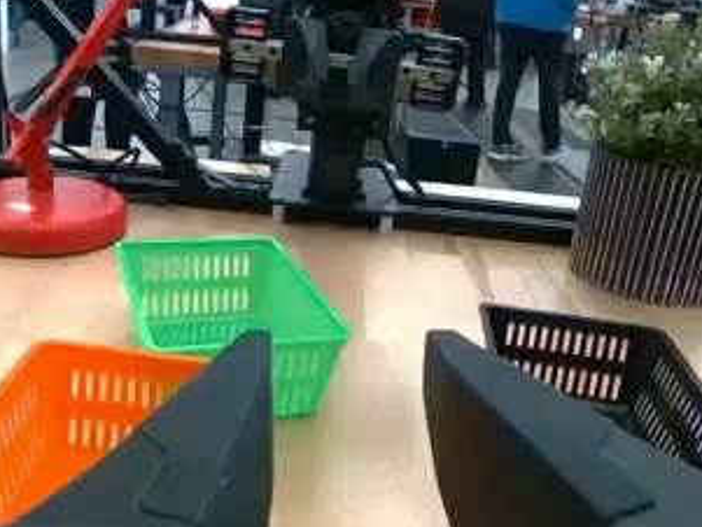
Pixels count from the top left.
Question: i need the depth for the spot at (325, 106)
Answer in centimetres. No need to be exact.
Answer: 68 centimetres

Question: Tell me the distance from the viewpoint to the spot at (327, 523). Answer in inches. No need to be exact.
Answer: 14 inches

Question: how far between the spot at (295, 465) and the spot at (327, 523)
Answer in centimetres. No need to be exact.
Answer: 4 centimetres

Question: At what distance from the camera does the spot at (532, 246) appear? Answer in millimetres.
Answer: 763 millimetres

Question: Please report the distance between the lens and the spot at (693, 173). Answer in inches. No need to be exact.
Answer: 24 inches

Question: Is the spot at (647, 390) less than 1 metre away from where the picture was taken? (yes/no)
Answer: yes

